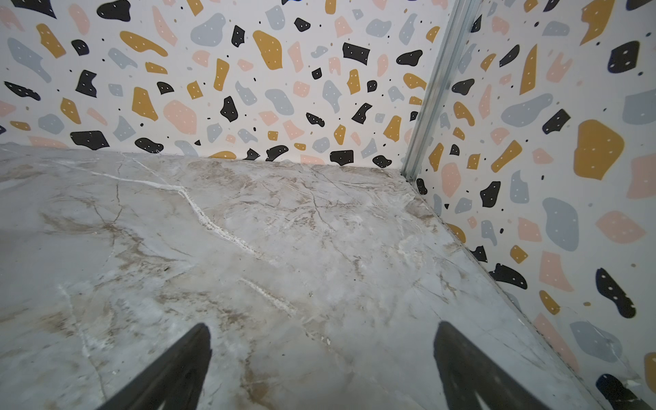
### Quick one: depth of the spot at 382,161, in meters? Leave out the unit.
0.557

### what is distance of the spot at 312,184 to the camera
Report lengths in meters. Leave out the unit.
0.420

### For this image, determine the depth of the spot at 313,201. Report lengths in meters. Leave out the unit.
0.377

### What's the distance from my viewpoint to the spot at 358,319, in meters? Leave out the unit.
0.223

